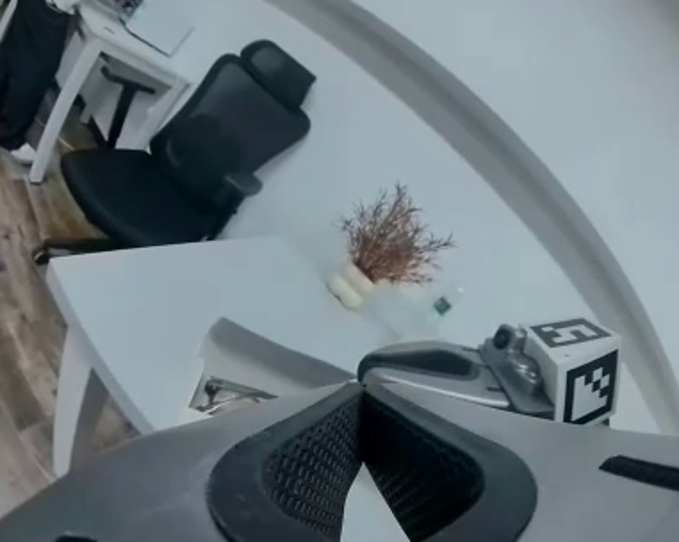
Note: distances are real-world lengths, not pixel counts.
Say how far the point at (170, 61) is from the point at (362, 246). 1.542 m
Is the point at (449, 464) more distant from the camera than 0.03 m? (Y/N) Y
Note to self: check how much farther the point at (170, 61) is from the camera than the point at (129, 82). 0.458 m
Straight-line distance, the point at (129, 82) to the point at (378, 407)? 1.090 m
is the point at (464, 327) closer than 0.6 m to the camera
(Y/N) N
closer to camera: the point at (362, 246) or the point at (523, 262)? the point at (362, 246)
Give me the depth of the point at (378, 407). 0.095 m
